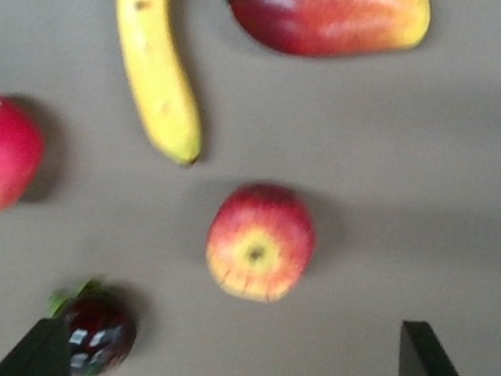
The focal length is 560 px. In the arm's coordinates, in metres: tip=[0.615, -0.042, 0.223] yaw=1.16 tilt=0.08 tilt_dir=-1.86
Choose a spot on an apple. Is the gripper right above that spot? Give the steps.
Apple: at (259, 237)
Going straight down, the gripper lands at: (277, 210)
Offset right in the picture ~ -0.011 m
Offset up in the picture ~ -0.016 m
Picture right, in the arm's axes = (cos(yaw), sin(yaw)) = (cos(1.16), sin(1.16)) = (0.399, 0.917)
Picture up, in the arm's axes = (-sin(yaw), cos(yaw)) = (-0.917, 0.399)
Move = offset right * picture right + offset up * picture up = -0.011 * (0.399, 0.917) + (-0.016) * (-0.917, 0.399) = (0.010, -0.016) m
Goal = tip + move = (0.615, -0.042) + (0.010, -0.016) = (0.625, -0.058) m
Length of the move = sqrt(0.010**2 + (-0.016)**2) = 0.019 m
Lined up (within 0.02 m)? 0.019 < 0.02, so yes
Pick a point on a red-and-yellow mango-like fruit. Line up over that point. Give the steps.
Red-and-yellow mango-like fruit: at (327, 2)
Going straight down, the gripper lands at: (277, 210)
Offset right in the picture ~ 0.032 m
Offset up in the picture ~ 0.123 m
Picture right, in the arm's axes = (cos(yaw), sin(yaw)) = (cos(1.16), sin(1.16)) = (0.399, 0.917)
Picture up, in the arm's axes = (-sin(yaw), cos(yaw)) = (-0.917, 0.399)
Move = offset right * picture right + offset up * picture up = 0.032 * (0.399, 0.917) + 0.123 * (-0.917, 0.399) = (-0.100, 0.078) m
Goal = tip + move = (0.615, -0.042) + (-0.100, 0.078) = (0.515, 0.036) m
Length of the move = sqrt((-0.100)**2 + 0.078**2) = 0.127 m
Lined up already (within 0.02 m)? 0.127 >= 0.02, so no
